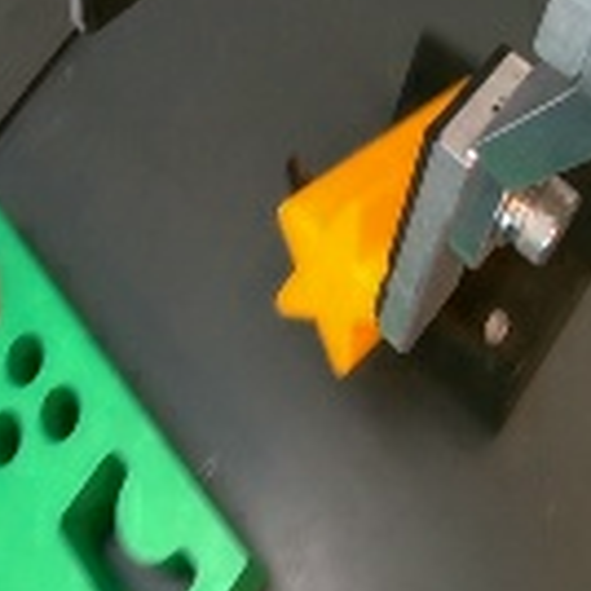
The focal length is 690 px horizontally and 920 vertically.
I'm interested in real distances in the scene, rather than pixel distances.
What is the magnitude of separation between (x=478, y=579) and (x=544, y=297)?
107 millimetres

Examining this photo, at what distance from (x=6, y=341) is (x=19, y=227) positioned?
0.320 ft

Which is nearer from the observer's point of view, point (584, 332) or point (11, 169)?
point (584, 332)

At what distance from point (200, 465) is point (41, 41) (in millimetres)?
244

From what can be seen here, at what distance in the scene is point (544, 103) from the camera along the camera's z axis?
102 millimetres

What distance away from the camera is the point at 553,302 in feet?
1.170

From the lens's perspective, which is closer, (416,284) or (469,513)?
(416,284)

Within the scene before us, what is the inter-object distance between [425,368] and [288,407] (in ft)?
0.231

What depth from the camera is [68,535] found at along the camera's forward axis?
0.317m

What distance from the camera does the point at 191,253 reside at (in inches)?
15.76

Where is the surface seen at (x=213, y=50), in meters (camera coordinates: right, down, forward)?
(-0.053, -0.119, 0.441)

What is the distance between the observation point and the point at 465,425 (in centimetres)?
35.2

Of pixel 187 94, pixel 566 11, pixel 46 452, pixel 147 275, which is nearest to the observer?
pixel 566 11

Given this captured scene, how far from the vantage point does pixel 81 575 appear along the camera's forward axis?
30.4 cm

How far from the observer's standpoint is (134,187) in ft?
1.375

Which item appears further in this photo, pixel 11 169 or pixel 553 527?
pixel 11 169

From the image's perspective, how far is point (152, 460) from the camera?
315 millimetres

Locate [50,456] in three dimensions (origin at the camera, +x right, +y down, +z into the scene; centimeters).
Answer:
(-11.8, 5.9, 32.3)

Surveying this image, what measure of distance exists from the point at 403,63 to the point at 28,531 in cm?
28.4

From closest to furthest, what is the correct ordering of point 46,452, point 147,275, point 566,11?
point 566,11, point 46,452, point 147,275

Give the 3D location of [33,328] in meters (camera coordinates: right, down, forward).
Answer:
(-0.136, 0.013, 0.344)

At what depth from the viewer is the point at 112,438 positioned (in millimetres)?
321

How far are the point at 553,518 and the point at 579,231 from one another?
0.341 ft
